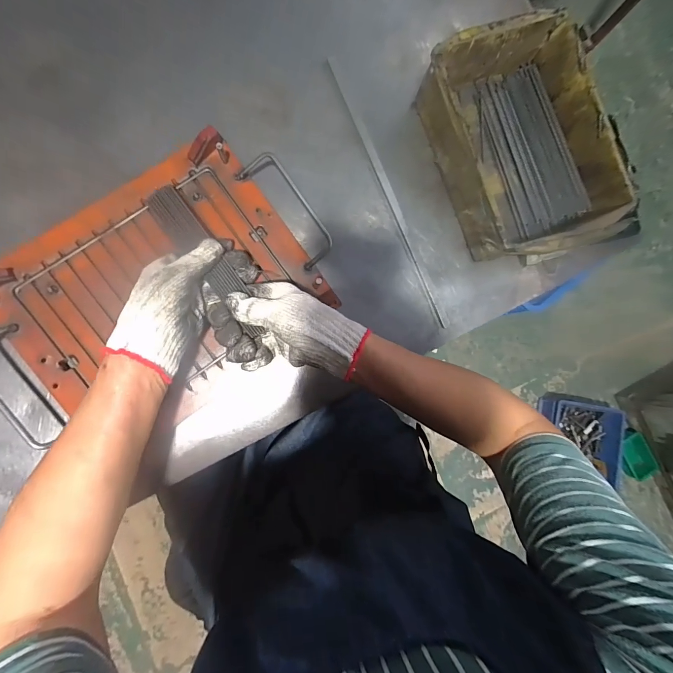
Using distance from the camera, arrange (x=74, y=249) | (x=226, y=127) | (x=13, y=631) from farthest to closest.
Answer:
(x=226, y=127), (x=74, y=249), (x=13, y=631)

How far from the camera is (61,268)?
0.373 meters

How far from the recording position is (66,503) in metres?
0.253

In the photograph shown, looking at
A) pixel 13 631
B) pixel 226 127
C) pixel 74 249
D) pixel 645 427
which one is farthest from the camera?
pixel 645 427

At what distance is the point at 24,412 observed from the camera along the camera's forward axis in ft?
1.227

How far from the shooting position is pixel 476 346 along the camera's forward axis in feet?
3.866

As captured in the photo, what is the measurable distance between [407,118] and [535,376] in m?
1.040

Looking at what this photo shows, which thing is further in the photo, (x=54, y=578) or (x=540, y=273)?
(x=540, y=273)

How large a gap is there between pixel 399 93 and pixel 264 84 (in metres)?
0.167

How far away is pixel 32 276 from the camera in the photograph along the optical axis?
36.9 centimetres

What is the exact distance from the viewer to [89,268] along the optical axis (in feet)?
1.244

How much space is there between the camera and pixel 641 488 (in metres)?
1.160

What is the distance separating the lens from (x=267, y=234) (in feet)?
1.329

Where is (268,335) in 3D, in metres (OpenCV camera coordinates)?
(-0.070, -0.001, 0.364)

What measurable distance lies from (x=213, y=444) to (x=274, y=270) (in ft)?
0.694

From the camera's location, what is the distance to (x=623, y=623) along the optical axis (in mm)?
188

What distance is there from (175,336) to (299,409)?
0.171 m

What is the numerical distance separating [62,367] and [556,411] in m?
1.257

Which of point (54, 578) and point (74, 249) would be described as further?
point (74, 249)

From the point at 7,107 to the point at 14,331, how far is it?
0.781ft

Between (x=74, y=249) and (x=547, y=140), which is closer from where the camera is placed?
(x=74, y=249)

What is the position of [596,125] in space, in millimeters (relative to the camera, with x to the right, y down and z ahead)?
(300, -243, 399)

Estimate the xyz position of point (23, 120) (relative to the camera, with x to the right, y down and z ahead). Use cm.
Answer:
(-33.7, -23.3, 37.3)
